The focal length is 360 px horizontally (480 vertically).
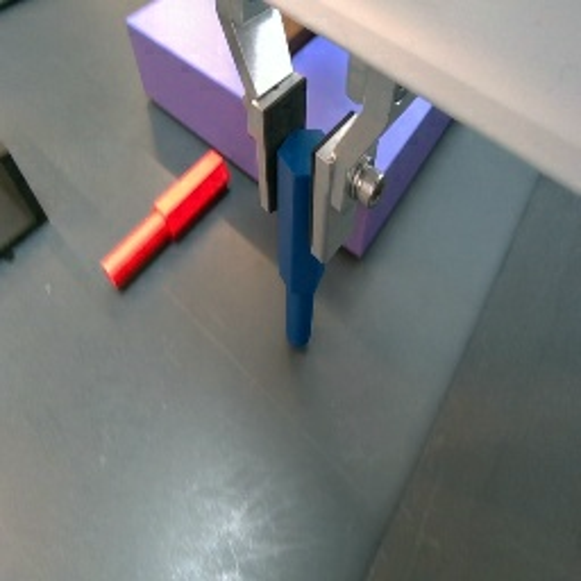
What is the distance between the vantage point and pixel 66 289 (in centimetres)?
23.4

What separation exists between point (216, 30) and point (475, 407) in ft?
0.860

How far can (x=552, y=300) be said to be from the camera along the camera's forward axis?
0.187 metres

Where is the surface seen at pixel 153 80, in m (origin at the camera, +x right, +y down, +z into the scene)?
(-0.111, -0.134, 0.299)

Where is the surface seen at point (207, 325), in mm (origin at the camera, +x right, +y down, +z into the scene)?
(-48, 17, 222)

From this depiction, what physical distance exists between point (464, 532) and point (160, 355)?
17.0 cm

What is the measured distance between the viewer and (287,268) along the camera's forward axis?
17.2 cm

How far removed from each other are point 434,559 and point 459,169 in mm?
226

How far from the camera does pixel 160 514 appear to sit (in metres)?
0.176

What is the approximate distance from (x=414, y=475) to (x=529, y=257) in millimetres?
130

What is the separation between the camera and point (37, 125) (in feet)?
1.012

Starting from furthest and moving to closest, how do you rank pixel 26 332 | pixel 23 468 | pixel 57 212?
pixel 57 212, pixel 26 332, pixel 23 468

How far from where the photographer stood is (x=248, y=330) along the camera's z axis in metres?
0.221

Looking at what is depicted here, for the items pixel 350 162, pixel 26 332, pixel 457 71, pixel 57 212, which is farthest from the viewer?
pixel 57 212

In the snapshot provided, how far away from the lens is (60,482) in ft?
0.597

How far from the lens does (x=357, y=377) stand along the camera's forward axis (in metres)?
0.207

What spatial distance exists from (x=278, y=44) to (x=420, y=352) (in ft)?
0.506

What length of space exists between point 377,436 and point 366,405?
1.4 centimetres

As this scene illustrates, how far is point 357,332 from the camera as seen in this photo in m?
0.220

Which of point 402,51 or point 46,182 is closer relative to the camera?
point 402,51

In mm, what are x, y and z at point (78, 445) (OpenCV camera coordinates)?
(-111, 63, 190)

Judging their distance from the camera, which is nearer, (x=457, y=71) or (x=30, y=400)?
(x=457, y=71)

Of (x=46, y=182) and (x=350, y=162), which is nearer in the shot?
(x=350, y=162)
